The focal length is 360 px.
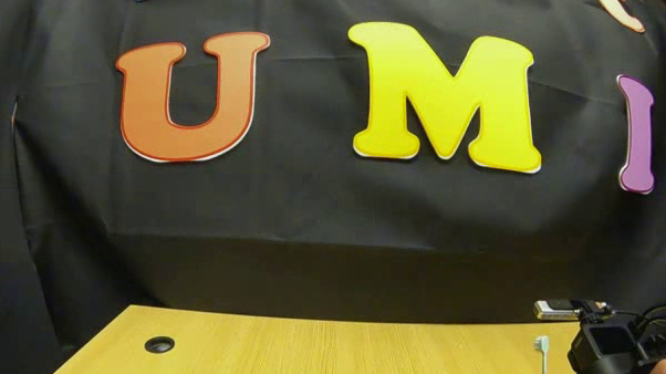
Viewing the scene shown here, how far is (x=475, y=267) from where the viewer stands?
0.624 metres

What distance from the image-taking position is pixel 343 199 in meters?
0.613

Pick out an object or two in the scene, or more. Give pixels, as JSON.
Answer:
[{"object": "toothbrush", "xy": [543, 346]}]

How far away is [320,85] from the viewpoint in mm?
606

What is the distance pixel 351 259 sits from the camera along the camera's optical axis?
2.015 feet

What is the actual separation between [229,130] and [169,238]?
0.252 metres

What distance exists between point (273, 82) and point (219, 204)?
10.54 inches

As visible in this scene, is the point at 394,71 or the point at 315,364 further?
the point at 394,71

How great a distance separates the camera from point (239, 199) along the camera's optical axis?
606 millimetres

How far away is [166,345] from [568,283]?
2.664 ft

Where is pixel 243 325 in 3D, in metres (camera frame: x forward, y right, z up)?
(0.554, -0.152, -0.271)

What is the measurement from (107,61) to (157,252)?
47.9cm

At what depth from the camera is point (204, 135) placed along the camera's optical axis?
0.608m

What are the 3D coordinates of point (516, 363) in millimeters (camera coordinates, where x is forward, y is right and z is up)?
(479, 334, -305)

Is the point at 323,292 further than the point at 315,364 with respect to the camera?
Yes

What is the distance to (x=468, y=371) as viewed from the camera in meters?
0.458

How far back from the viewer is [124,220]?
0.597 meters
